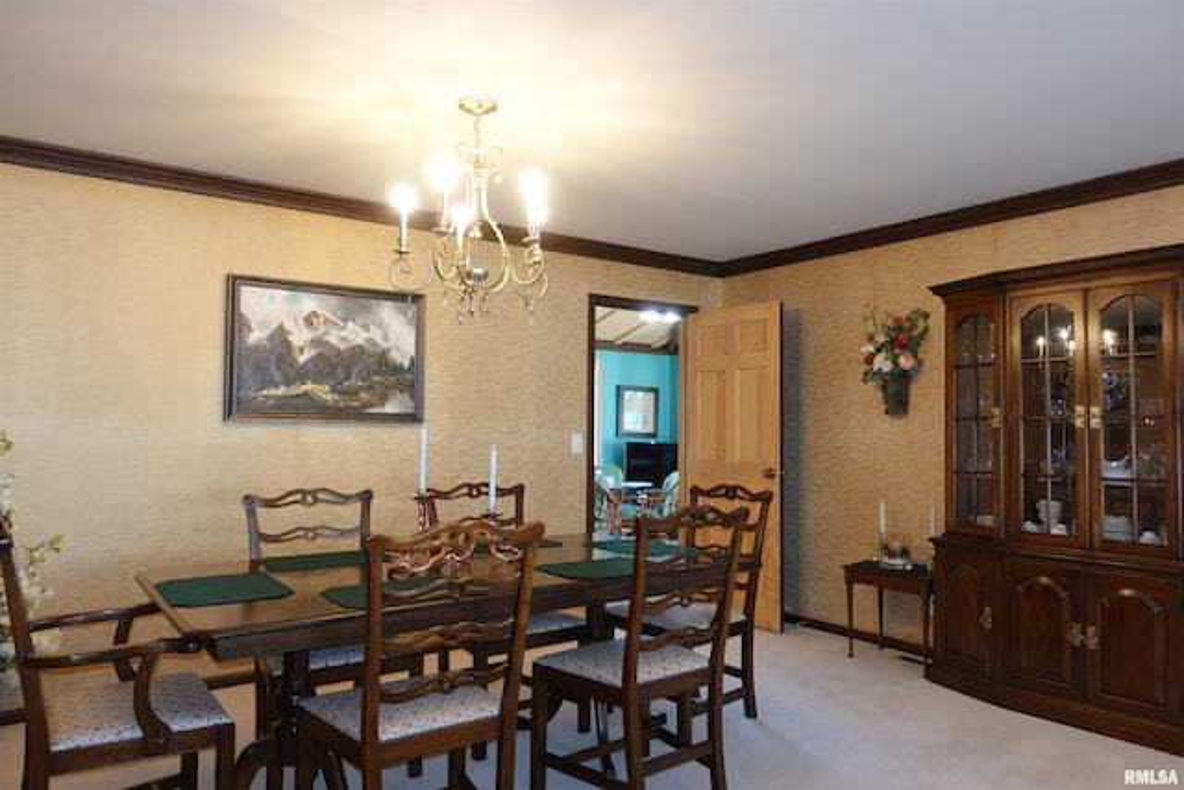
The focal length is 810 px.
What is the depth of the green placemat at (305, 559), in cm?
301.2
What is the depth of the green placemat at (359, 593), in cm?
244.1
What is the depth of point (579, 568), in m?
2.91
